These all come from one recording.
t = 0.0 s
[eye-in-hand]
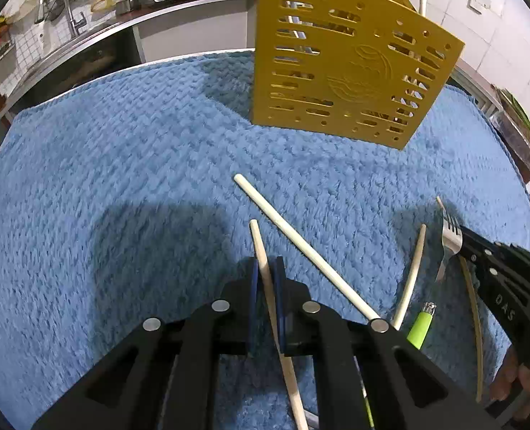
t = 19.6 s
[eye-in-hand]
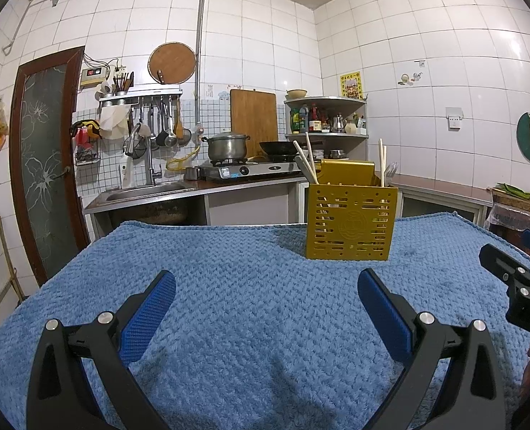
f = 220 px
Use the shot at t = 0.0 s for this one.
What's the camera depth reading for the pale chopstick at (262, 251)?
0.128 m

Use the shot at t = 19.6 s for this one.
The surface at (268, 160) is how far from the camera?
1.588 m

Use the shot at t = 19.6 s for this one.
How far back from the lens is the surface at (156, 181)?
1.334 m

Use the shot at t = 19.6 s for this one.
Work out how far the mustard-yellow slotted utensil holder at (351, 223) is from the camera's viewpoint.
0.341 m

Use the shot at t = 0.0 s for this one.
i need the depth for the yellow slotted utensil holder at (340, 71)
0.124 m

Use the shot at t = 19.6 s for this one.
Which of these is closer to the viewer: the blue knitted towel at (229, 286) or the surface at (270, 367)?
the surface at (270, 367)

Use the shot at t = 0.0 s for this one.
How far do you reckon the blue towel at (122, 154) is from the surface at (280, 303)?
0.170 m

